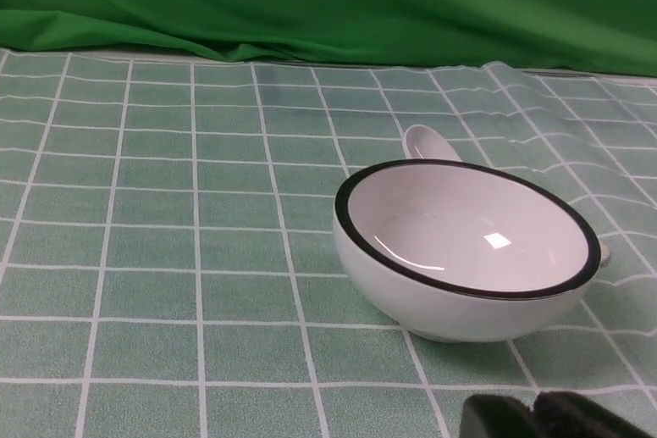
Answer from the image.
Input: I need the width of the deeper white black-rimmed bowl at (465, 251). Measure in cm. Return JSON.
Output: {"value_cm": 11.0}
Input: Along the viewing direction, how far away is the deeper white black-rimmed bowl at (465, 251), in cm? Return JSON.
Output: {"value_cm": 37.2}
